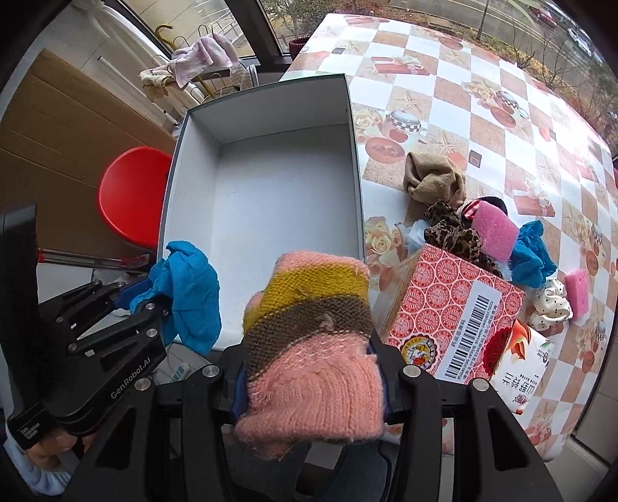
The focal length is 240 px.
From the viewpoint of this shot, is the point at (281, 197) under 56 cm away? Yep
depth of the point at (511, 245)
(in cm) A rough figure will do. 18 cm
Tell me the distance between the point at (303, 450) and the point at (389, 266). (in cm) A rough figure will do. 40 cm
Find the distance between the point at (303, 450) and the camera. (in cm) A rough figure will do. 37 cm
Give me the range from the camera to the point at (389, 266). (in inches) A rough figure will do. 10 in
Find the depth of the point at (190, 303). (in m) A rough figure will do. 0.12 m
